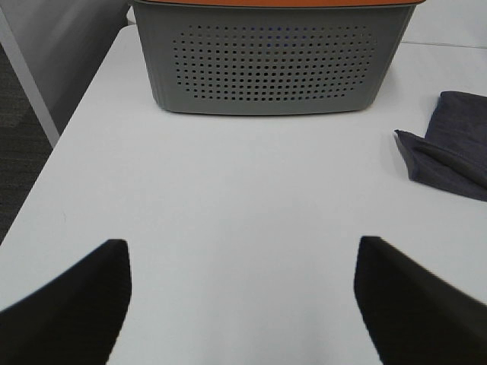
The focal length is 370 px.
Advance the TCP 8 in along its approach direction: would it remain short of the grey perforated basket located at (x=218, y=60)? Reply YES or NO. YES
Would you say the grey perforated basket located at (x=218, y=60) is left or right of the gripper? I'm going with left.
